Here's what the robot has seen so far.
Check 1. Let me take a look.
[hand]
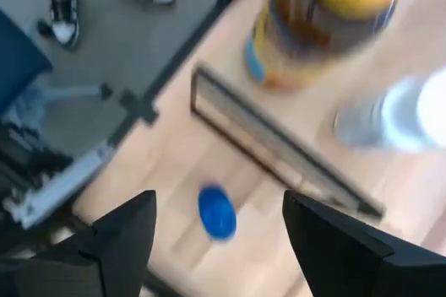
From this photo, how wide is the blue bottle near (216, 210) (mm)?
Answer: Roughly 39 mm.
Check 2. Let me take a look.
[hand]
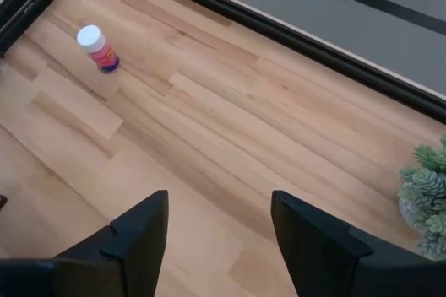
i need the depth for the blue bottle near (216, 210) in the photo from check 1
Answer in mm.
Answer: Roughly 309 mm.
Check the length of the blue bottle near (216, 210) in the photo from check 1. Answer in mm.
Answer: Roughly 69 mm.
